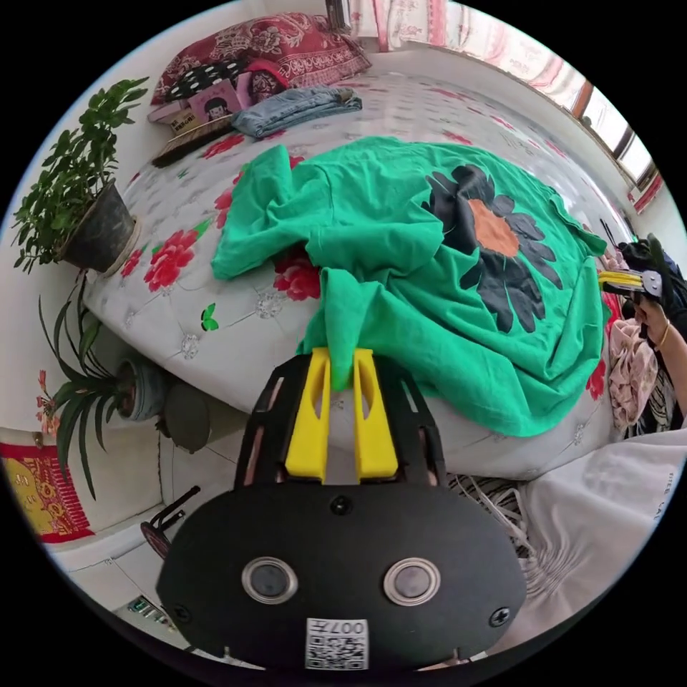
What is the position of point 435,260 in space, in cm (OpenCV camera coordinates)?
(9.7, -9.5, 19.3)

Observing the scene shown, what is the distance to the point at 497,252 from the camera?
22.7 centimetres

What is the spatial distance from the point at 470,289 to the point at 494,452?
8.28 inches

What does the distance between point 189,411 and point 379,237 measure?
98.6 centimetres

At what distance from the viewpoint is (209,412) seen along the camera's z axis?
2.400ft

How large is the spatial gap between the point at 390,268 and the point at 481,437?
230mm

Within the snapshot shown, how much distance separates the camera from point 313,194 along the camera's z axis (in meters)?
0.24

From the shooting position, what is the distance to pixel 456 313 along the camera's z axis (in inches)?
8.03

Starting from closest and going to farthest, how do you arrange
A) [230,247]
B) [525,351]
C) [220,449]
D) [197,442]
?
[525,351], [230,247], [197,442], [220,449]

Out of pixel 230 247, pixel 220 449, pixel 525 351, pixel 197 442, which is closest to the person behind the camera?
pixel 525 351

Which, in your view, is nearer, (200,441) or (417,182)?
(417,182)

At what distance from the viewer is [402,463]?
0.207 feet

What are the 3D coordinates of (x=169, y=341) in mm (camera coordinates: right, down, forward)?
(-275, -10, 240)

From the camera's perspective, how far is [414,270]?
0.21 meters

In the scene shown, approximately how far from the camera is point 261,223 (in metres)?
0.24

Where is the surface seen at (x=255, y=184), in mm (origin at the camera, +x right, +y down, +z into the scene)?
(-142, -256, 235)

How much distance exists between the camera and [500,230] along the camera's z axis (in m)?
0.25

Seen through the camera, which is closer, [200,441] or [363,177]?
[363,177]

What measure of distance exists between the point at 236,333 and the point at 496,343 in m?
0.31

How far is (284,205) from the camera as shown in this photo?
23.1 centimetres

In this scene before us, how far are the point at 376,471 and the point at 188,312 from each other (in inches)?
12.69

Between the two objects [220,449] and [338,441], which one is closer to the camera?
[338,441]

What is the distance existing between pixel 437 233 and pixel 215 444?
155.3 centimetres
